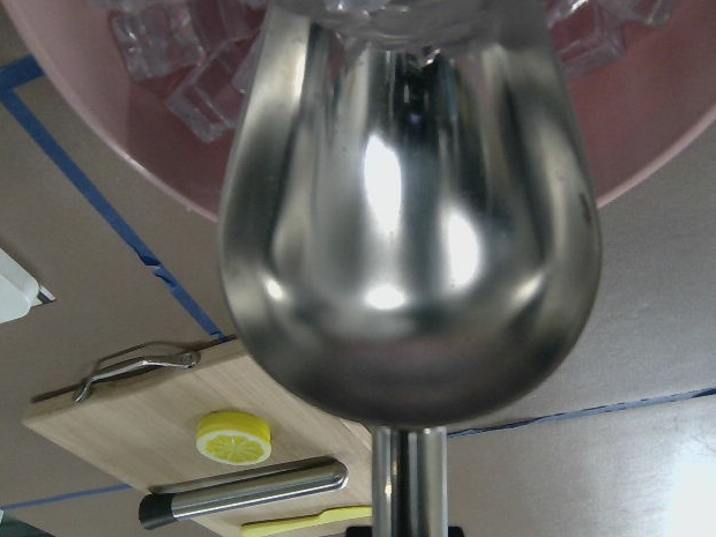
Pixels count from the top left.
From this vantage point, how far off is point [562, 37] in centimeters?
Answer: Roughly 17.5 centimetres from the viewpoint.
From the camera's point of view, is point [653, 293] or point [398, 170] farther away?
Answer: It's point [653, 293].
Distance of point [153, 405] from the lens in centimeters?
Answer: 41.4 centimetres.
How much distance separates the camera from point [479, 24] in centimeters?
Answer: About 10.6 centimetres.
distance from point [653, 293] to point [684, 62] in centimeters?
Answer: It comes to 22.4 centimetres.
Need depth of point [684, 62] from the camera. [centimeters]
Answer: 15.7 centimetres.
